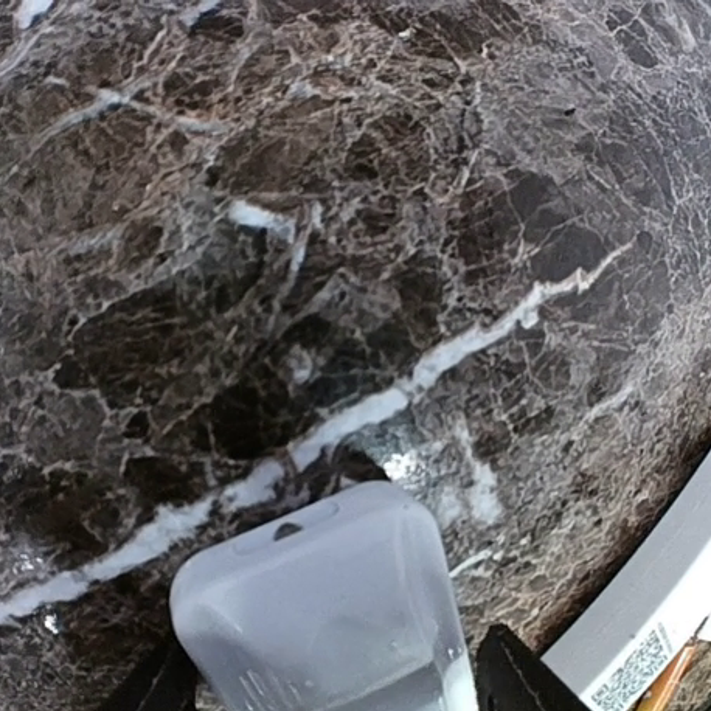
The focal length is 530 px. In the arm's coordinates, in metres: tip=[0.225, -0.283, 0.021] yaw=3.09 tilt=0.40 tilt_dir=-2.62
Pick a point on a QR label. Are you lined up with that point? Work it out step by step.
QR label: at (651, 658)
Spot straight below the gripper: (337, 657)
Offset right in the image ≈ 0.091 m
Offset up in the image ≈ -0.034 m
Image right, in the arm's axes = (cos(yaw), sin(yaw)) = (cos(3.09), sin(3.09)) = (-0.999, 0.052)
Image up, in the arm's axes = (-sin(yaw), cos(yaw)) = (-0.052, -0.999)
Move = offset right × image right + offset up × image up = 0.091 × (-0.999, 0.052) + (-0.034) × (-0.052, -0.999) = (-0.089, 0.039) m
Target = tip + move = (0.225, -0.283) + (-0.089, 0.039) = (0.136, -0.244) m
Length of the move = √((-0.089)² + 0.039²) = 0.097 m
Lined up (within 0.02 m)? 0.097 ≥ 0.02, so no
